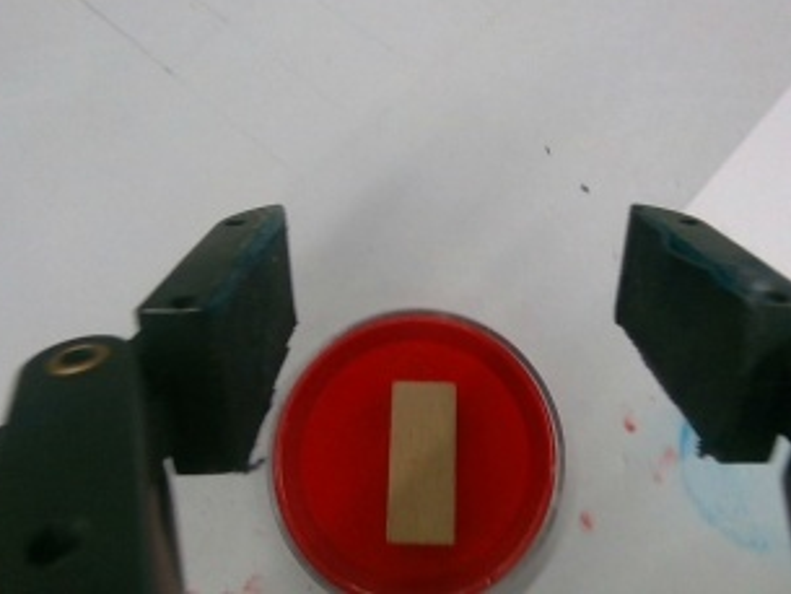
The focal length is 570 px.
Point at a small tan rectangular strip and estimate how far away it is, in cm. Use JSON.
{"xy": [421, 463], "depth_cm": 12.6}
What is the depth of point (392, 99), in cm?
20.3
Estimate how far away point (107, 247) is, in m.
0.19
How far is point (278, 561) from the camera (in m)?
0.16
